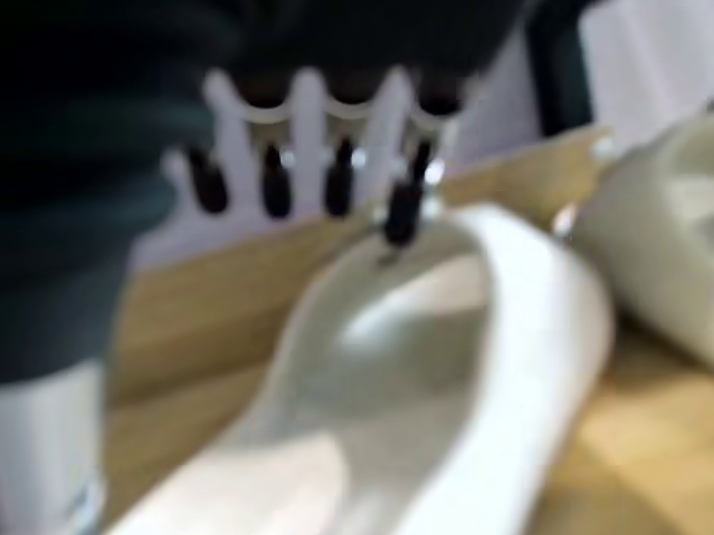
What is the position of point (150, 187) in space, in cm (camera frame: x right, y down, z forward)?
(-2.8, -1.1, 6.0)

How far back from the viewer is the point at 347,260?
0.206 meters

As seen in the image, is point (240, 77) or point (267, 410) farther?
point (267, 410)

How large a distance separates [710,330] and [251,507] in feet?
0.591

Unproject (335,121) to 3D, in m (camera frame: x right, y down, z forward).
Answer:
(-0.007, -0.046, 0.145)

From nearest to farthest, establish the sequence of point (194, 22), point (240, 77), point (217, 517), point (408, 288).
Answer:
1. point (194, 22)
2. point (240, 77)
3. point (217, 517)
4. point (408, 288)

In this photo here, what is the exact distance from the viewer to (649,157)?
0.642ft

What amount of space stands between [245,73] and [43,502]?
9.2cm

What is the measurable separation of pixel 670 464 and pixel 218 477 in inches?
6.32

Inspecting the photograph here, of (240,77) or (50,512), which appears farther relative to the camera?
(240,77)

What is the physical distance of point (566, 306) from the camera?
6.53 inches

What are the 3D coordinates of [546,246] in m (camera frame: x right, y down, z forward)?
(0.068, -0.008, 0.171)

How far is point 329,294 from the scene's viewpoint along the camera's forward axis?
0.689ft

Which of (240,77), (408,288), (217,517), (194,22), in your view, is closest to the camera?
(194,22)

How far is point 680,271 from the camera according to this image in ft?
0.592

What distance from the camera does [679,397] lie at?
6.94 inches

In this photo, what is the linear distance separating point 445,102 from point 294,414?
0.461ft

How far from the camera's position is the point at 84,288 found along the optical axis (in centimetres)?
5.9

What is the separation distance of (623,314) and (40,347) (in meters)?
0.219

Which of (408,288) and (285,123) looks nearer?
(285,123)

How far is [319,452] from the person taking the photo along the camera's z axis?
0.592ft

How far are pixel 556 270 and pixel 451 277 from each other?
0.173 feet

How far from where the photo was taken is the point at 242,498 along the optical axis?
0.545 ft
